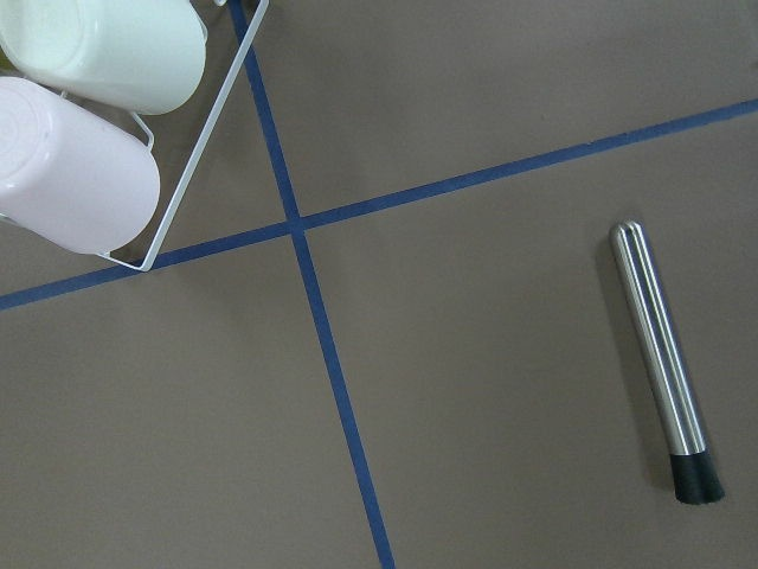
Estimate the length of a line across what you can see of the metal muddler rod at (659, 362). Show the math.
True span ≈ 20.7 cm
Endpoints: (618, 225), (702, 503)
Span in the image = √((702 - 618)² + (503 - 225)²) = 290 px
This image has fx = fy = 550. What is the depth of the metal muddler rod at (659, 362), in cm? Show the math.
Distance from the camera = focal length · true span / span in the image = 550 · 20.7 / 290 = 39.3 cm
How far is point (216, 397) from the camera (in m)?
0.40
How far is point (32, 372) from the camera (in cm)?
38.8
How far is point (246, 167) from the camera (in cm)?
40.9
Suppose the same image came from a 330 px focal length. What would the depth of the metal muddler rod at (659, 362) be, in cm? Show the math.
Distance from the camera = focal length · true span / span in the image = 330 · 20.7 / 290 = 23.6 cm
